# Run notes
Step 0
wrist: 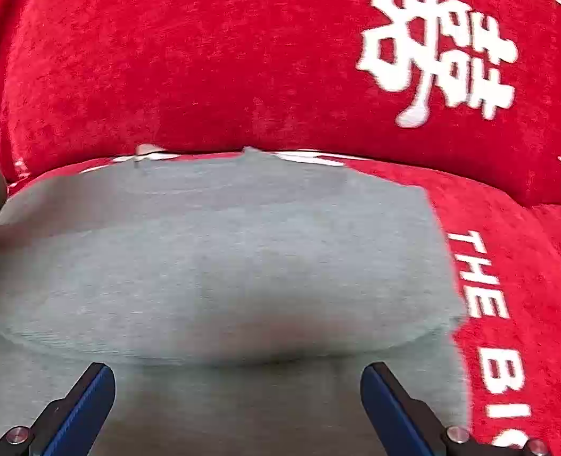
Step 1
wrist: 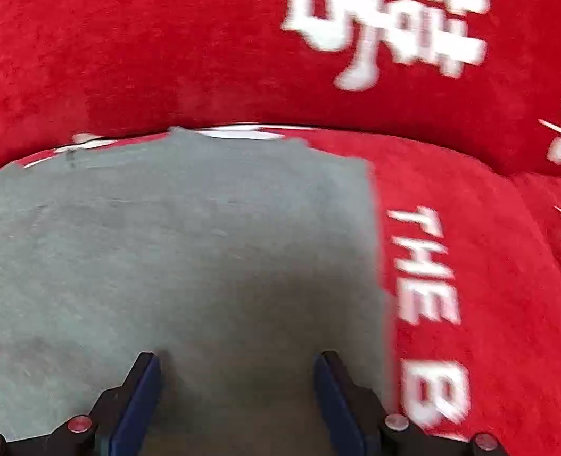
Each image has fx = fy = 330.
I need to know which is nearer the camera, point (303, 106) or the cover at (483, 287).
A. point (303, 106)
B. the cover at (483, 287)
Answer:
B
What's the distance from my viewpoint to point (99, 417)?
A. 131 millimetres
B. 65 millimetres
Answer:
B
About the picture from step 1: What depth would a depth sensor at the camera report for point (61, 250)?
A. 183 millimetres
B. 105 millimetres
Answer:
A
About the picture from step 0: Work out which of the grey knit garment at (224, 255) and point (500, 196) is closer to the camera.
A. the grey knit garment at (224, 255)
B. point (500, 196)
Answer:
A
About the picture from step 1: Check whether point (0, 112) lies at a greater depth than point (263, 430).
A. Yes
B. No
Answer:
A
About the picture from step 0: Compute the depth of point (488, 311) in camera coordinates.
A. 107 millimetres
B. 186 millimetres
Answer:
B
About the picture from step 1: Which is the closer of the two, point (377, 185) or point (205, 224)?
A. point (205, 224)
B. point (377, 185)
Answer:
A
